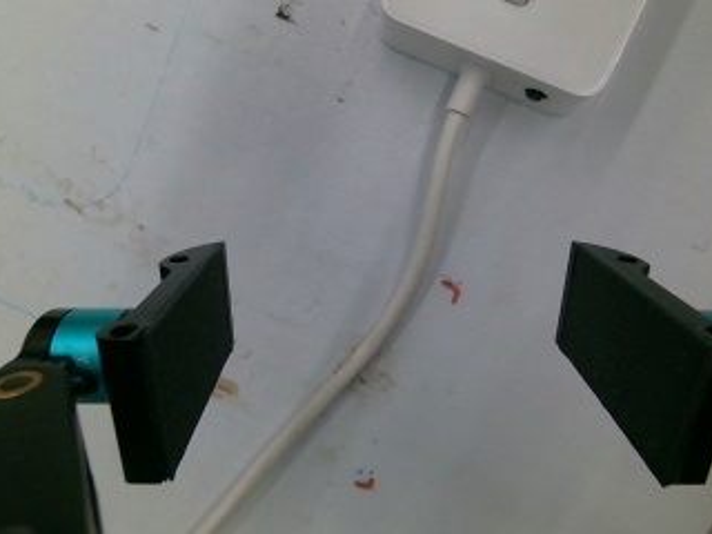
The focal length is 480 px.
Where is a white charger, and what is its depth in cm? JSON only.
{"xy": [546, 43], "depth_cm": 16.7}
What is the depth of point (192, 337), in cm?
8.9
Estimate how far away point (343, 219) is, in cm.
20.8
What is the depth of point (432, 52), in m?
0.184
